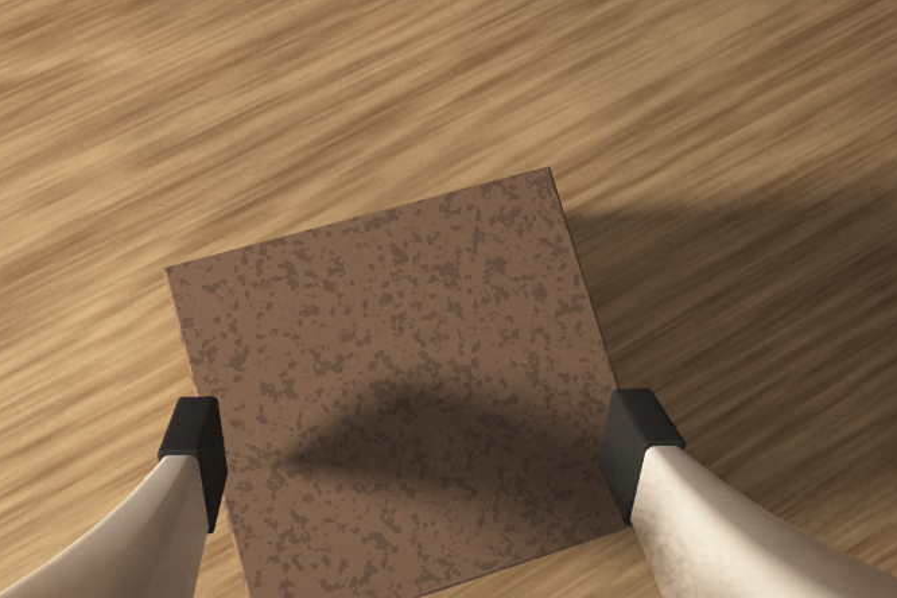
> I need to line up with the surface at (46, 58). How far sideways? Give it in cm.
Left: 11.2 cm.
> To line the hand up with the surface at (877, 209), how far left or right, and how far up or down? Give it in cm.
Right: 17.4 cm, up: 0.0 cm.
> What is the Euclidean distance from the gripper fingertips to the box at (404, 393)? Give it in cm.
Approx. 1.6 cm.
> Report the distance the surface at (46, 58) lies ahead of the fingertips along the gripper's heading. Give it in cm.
Approx. 12.6 cm.
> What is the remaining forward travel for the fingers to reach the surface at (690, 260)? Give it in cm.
Approx. 10.3 cm.
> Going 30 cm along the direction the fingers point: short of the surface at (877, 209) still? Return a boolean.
False
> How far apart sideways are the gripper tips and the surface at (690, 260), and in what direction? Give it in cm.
Right: 10.4 cm.
